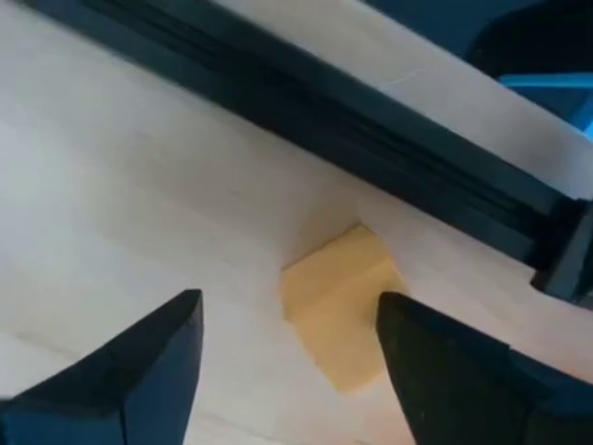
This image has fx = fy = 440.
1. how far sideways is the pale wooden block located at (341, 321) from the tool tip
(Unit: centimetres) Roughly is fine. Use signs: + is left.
-1
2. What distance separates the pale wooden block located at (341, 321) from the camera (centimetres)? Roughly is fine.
11
